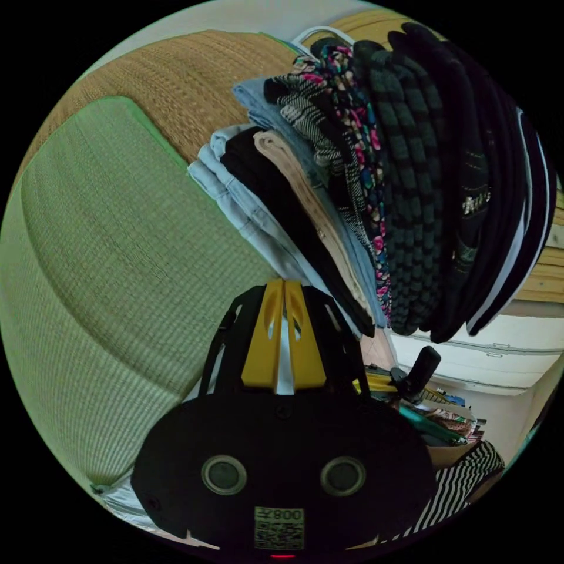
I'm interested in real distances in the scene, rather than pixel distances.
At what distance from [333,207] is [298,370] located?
155 millimetres

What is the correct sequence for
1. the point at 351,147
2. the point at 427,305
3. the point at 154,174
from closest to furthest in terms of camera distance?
the point at 351,147
the point at 154,174
the point at 427,305

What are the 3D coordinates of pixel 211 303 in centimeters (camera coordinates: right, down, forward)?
(-9.6, 2.1, 20.3)

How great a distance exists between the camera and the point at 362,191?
123mm

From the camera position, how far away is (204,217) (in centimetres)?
19.1

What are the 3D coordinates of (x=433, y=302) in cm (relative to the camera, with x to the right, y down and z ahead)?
(23.3, 2.4, 19.6)

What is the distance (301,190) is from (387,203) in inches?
3.61

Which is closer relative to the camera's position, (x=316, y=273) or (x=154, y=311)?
(x=154, y=311)

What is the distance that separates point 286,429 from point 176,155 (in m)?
0.299

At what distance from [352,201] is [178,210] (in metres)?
0.203

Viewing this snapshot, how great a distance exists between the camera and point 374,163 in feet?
0.344

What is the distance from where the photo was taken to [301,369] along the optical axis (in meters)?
0.067

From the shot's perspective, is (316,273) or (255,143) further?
(316,273)

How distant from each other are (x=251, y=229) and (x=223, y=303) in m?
0.107

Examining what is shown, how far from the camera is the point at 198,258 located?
7.55 inches

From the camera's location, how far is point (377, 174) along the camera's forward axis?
0.111m

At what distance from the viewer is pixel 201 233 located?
19.2cm

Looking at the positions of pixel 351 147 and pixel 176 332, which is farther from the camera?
pixel 176 332

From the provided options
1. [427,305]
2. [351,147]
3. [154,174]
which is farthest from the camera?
[427,305]

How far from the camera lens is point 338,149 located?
0.329ft

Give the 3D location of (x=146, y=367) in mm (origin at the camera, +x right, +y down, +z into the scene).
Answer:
(-176, 102, 151)

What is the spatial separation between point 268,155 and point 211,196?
96mm

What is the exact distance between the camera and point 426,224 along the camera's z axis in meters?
0.123
